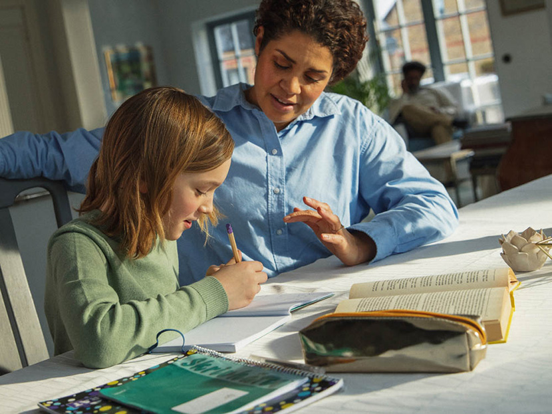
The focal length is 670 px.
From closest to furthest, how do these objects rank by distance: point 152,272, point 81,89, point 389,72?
point 152,272
point 81,89
point 389,72

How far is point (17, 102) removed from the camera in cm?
514

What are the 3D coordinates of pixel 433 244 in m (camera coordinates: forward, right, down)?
(1.49, 0.35, 0.08)

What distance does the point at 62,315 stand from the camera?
0.96 meters

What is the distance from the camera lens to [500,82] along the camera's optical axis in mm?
7637

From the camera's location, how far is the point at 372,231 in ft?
4.58

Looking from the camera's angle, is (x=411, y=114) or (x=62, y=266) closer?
(x=62, y=266)

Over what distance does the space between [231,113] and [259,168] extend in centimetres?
17

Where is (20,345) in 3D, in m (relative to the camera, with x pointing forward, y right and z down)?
(1.30, -0.49, 0.27)

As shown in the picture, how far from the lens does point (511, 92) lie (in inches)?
299

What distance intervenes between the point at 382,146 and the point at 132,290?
0.80 meters

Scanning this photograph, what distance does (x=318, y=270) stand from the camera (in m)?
1.41

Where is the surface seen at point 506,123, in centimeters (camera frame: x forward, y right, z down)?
(474, 163, -59)

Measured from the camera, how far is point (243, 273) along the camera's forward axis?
3.70ft

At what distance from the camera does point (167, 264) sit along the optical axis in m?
1.21

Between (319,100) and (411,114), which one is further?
(411,114)

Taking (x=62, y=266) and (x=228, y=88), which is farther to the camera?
(x=228, y=88)

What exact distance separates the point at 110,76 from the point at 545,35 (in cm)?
515

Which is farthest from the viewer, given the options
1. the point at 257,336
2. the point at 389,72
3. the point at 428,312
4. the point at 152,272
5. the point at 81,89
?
the point at 389,72

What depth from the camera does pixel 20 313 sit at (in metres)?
1.29

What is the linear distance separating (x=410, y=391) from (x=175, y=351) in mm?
377

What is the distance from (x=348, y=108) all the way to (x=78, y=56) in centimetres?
368

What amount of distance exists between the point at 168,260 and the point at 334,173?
0.55 m
